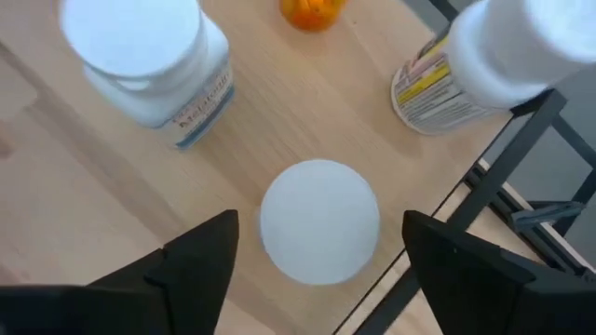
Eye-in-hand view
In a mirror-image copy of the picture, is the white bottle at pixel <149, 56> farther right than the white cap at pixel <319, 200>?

Yes.

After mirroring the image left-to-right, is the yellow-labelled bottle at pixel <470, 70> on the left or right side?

Left.

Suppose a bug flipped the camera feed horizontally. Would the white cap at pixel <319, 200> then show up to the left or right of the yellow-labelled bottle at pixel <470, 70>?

Right.

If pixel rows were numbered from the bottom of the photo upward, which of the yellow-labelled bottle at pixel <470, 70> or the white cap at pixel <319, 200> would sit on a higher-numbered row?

The yellow-labelled bottle.

